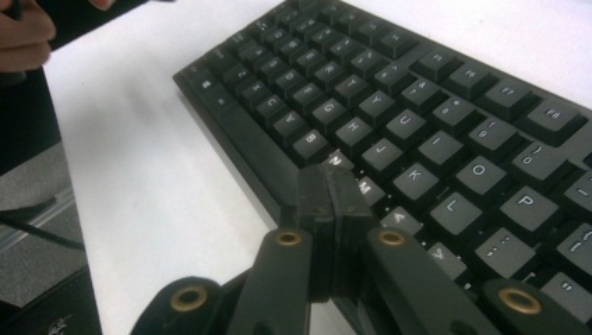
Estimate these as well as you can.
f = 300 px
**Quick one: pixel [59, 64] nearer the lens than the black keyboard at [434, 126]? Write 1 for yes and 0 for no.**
0

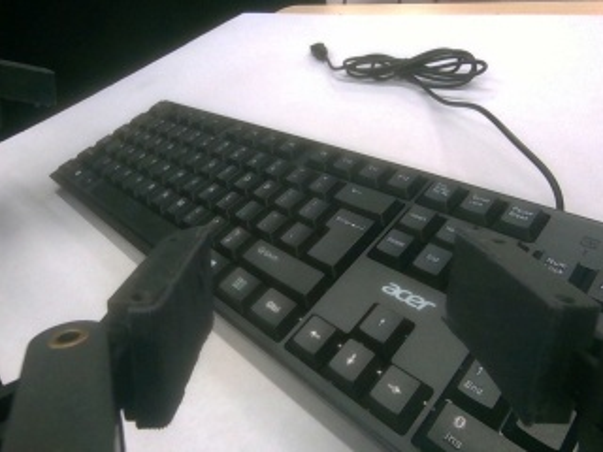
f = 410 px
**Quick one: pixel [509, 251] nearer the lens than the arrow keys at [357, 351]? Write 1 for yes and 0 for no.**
1

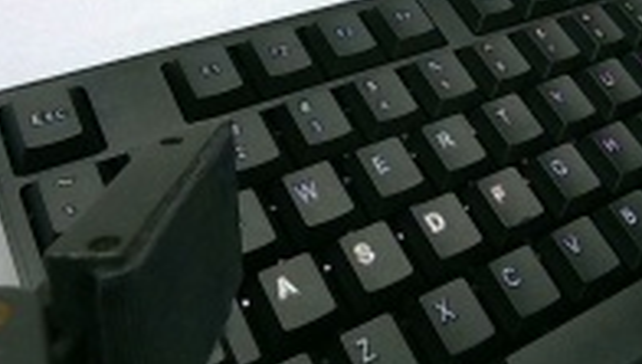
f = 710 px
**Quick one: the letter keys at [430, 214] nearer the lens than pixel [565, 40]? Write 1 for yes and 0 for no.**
1

